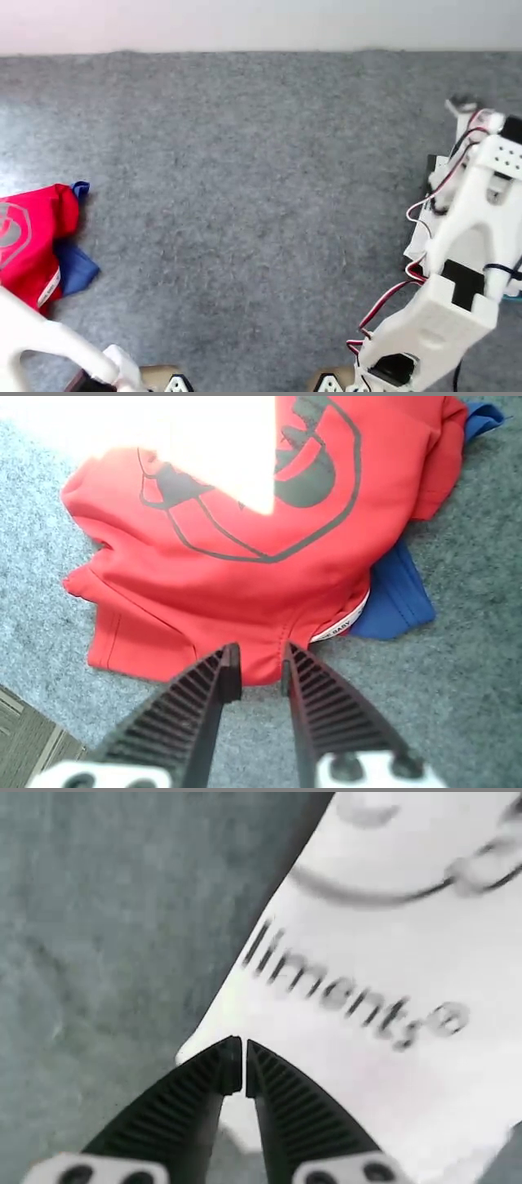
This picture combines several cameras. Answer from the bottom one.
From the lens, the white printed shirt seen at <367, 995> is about 15.2 cm away.
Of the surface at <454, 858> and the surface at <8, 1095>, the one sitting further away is the surface at <8, 1095>.
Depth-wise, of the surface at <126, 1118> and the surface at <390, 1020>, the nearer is the surface at <126, 1118>.
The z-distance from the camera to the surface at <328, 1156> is 8.2 cm.
